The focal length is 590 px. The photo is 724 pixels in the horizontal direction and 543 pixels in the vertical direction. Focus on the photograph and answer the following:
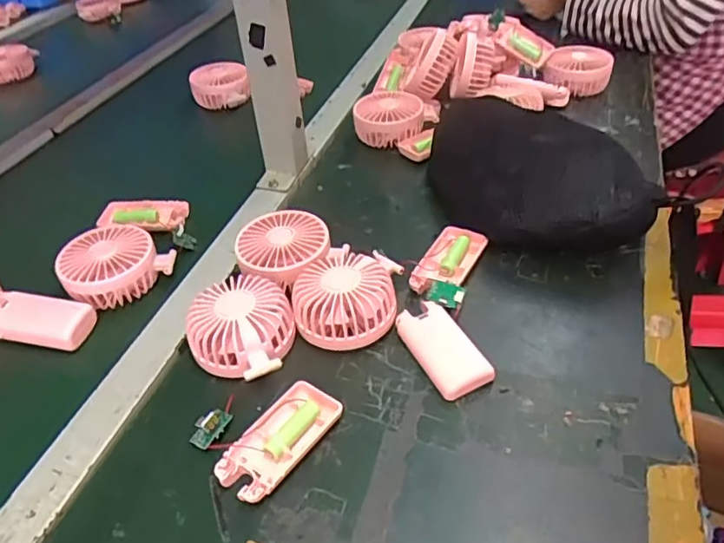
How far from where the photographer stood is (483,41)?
76.2 centimetres

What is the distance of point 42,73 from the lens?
3.330 ft

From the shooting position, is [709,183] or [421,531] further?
[709,183]

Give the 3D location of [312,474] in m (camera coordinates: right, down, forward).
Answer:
(-0.035, 0.141, 0.412)

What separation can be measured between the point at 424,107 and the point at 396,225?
20.3 centimetres

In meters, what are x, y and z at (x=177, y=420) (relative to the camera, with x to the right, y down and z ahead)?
(-0.141, 0.114, 0.454)

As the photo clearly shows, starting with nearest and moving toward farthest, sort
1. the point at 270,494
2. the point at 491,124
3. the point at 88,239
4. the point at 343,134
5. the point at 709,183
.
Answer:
the point at 270,494
the point at 88,239
the point at 491,124
the point at 343,134
the point at 709,183

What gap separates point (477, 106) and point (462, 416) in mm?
364

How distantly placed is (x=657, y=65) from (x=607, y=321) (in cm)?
62.5

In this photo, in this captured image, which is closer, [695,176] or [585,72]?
[585,72]

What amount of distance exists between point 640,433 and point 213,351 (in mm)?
319

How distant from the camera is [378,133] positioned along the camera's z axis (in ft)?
2.353

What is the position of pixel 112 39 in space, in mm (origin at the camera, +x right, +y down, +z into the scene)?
(-474, -441, 1128)

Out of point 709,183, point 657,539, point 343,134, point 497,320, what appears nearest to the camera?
point 657,539

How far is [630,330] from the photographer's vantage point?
48.4 centimetres

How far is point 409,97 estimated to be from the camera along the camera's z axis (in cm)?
74.7

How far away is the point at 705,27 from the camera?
88.0cm

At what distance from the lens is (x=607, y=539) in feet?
1.191

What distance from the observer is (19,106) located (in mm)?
1031

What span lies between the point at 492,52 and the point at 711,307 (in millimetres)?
755

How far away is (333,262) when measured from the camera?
1.699 ft

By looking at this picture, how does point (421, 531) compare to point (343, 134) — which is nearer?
point (421, 531)

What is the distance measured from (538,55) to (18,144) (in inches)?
27.24
